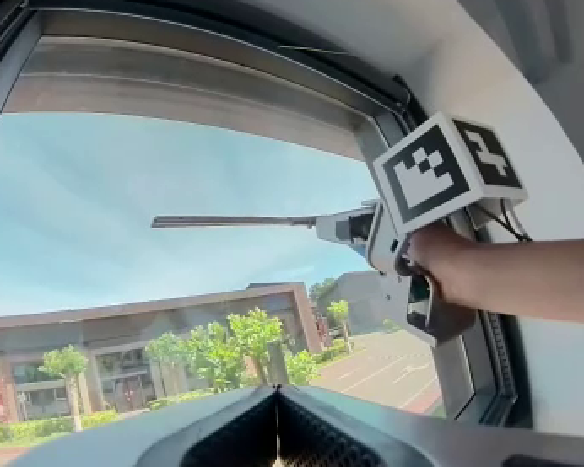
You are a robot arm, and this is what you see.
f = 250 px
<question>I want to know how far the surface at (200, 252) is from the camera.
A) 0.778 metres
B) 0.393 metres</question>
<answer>B)</answer>
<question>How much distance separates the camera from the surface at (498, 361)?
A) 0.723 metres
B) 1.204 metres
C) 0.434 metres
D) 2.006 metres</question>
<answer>C)</answer>
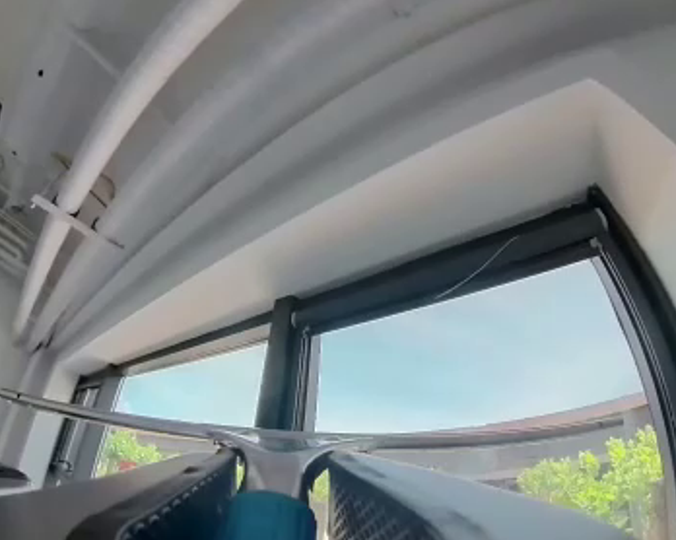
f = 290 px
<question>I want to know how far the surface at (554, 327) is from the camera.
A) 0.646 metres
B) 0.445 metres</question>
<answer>A)</answer>
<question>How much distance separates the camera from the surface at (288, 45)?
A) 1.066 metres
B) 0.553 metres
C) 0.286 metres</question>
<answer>B)</answer>
